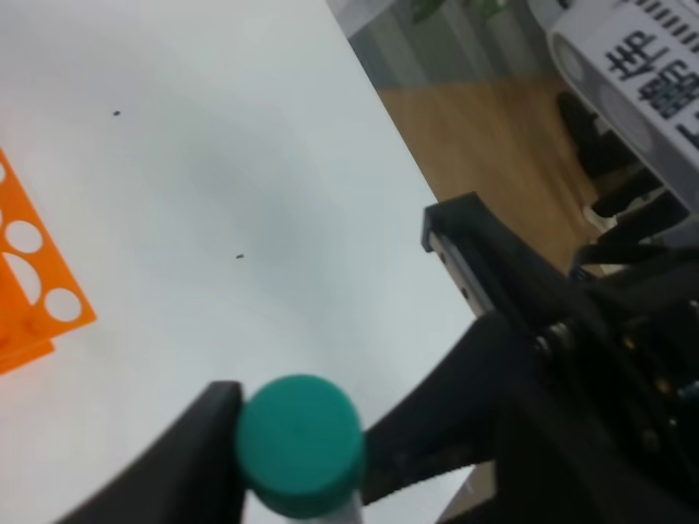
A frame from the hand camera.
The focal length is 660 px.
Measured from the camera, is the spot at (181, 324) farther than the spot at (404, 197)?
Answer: no
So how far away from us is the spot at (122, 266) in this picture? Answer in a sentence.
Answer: The camera is separated from the spot at (122, 266) by 40.7cm.
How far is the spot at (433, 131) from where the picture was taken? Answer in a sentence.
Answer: The z-distance from the camera to the spot at (433, 131) is 230.1cm.
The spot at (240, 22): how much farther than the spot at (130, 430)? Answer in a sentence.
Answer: The difference in camera distance, the spot at (240, 22) minus the spot at (130, 430), is 23.1cm.
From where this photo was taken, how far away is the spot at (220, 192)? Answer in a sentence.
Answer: Looking through the camera, the spot at (220, 192) is about 49.2cm away.
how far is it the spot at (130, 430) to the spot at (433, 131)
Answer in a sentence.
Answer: distance from the spot at (130, 430) to the spot at (433, 131) is roughly 204.8cm
